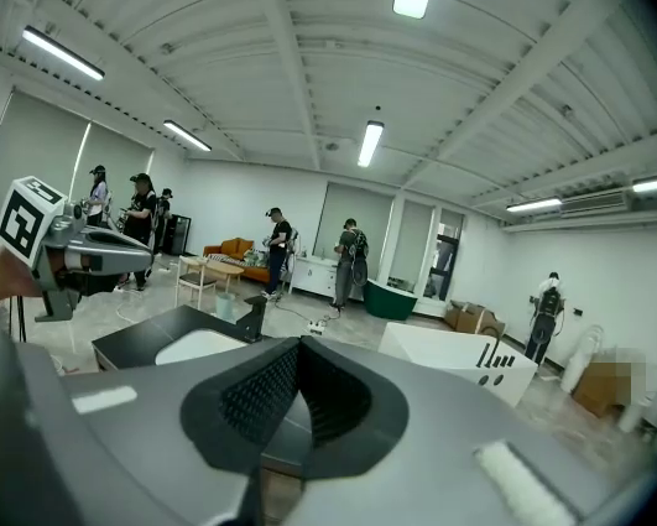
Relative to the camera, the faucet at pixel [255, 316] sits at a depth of 665 mm.
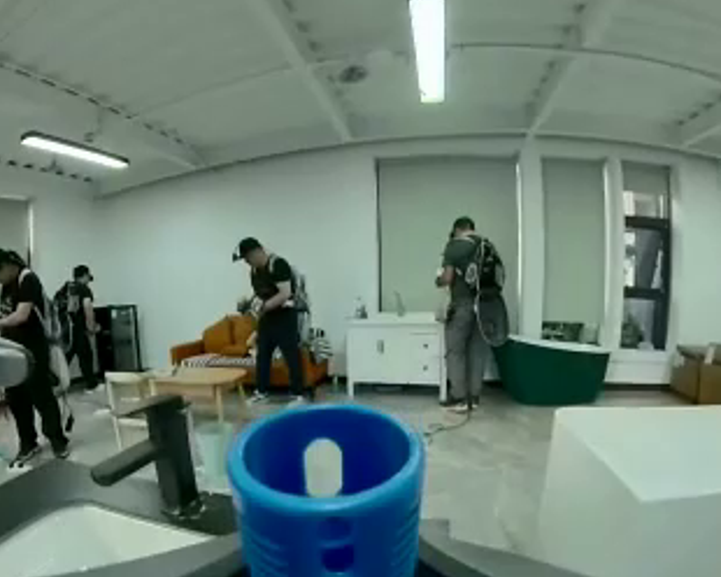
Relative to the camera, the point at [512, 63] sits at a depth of 2628 mm.
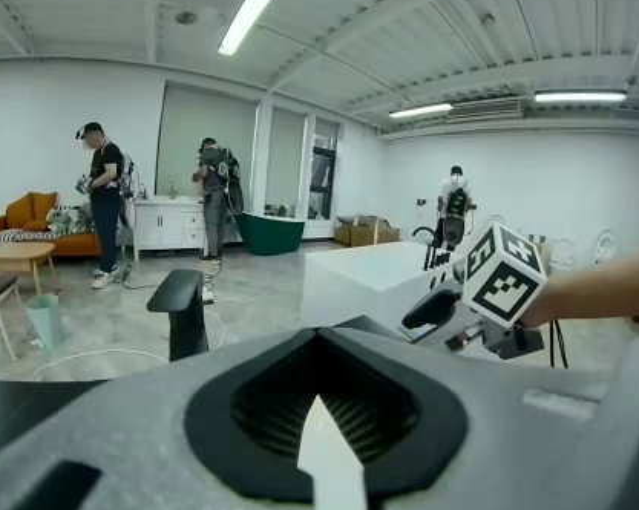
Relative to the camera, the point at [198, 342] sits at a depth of 243 mm.
